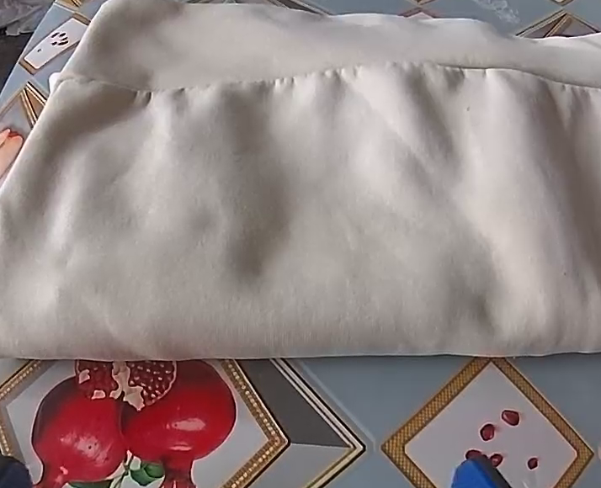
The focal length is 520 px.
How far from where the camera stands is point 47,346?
184 mm

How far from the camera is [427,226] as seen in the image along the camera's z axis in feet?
0.686

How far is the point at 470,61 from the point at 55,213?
227 millimetres

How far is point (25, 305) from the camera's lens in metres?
0.186

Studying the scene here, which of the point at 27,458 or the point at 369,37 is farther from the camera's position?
the point at 369,37

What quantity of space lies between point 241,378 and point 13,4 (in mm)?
1519

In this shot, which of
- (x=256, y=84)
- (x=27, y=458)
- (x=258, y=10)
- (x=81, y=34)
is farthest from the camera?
(x=81, y=34)

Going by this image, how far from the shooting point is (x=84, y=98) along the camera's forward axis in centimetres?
25.6

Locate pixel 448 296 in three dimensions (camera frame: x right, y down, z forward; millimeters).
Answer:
(55, 18, 188)

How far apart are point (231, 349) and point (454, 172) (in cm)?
12.2

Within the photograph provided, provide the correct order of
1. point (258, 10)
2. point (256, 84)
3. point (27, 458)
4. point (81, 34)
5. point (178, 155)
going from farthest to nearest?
point (81, 34)
point (258, 10)
point (256, 84)
point (178, 155)
point (27, 458)

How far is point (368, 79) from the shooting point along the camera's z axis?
0.249 m

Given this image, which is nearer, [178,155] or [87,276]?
[87,276]

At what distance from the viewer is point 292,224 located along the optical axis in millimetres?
217

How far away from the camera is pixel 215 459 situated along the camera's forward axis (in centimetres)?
17.6

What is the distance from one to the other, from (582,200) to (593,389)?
8.6cm

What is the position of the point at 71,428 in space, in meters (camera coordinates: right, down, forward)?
(-0.090, 0.072, 0.181)

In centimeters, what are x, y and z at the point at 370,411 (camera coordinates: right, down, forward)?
(2.8, 6.3, 18.9)

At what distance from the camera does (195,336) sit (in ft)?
0.603

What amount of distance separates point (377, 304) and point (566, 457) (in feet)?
0.335

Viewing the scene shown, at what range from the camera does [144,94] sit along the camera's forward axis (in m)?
0.269

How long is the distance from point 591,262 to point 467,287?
62mm

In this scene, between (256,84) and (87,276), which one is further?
(256,84)
